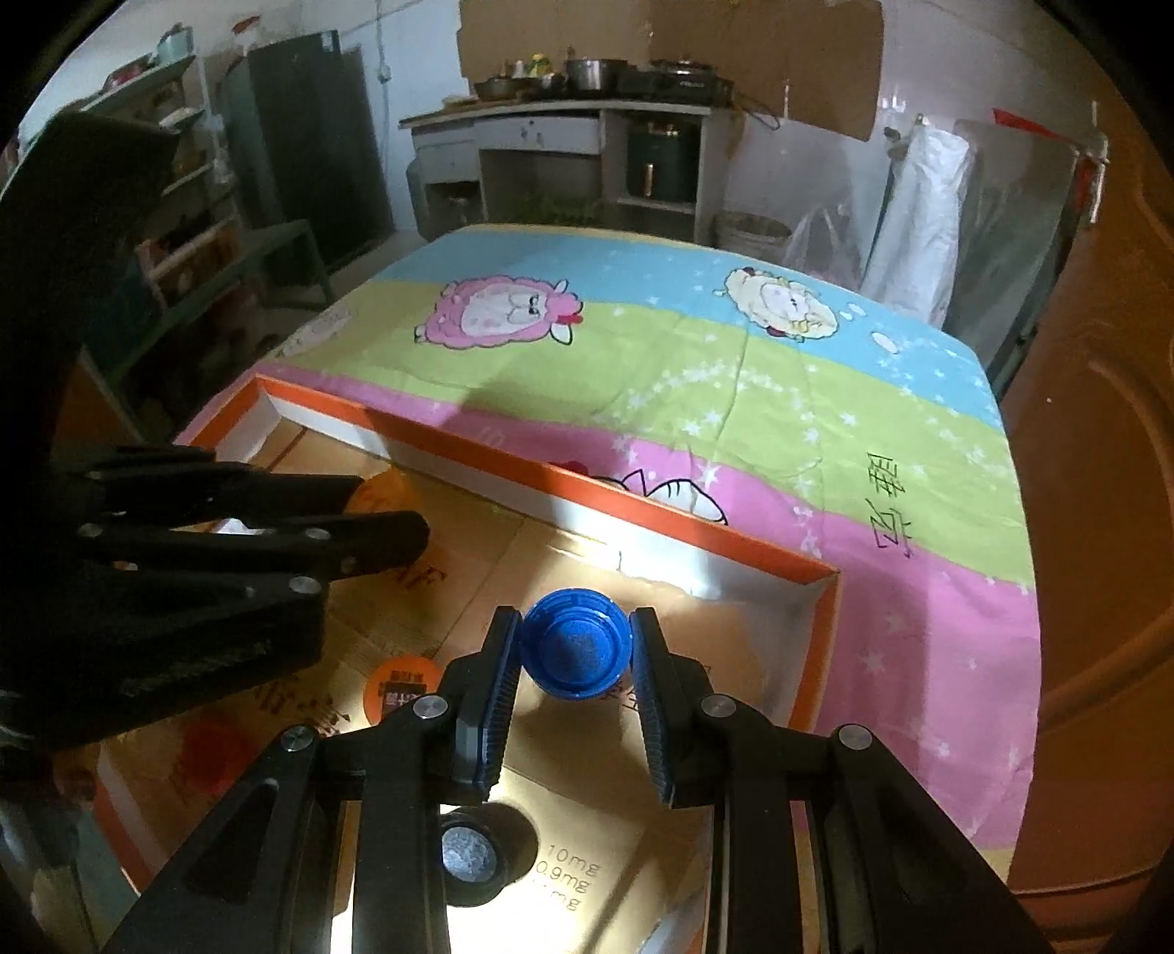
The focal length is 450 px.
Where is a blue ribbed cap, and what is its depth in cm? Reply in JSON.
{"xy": [574, 649], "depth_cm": 11.8}
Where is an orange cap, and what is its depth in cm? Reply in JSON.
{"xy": [382, 491], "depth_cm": 15.1}
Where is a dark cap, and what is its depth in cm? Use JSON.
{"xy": [469, 856], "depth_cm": 9.0}
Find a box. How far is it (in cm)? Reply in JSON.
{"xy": [657, 512], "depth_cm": 14.0}
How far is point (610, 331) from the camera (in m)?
0.258
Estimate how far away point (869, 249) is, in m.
1.257
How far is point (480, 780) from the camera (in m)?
0.063
